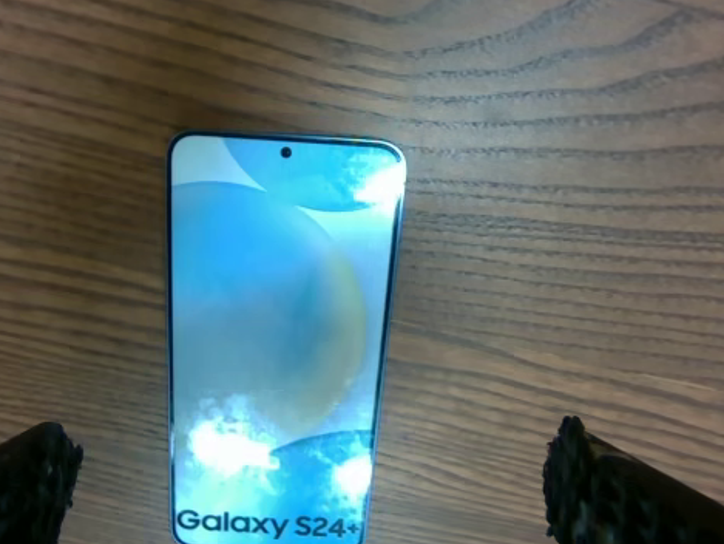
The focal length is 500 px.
Quick one: the spot at <483, 404> nearer the lens than the spot at <23, 119>?
Answer:
no
Quick one: the spot at <326, 265> nearer the lens than the spot at <459, 516>?
Answer:
yes
Measure the spot at <459, 516> to the spot at <596, 183>, straight line.
Answer:
13.9 cm
How far off is the spot at <544, 325> from whoever took this picture?
Answer:
18.8 cm
I want to know how far the spot at <451, 224> is from the spot at <544, 325>.
Answer:
5.2 cm
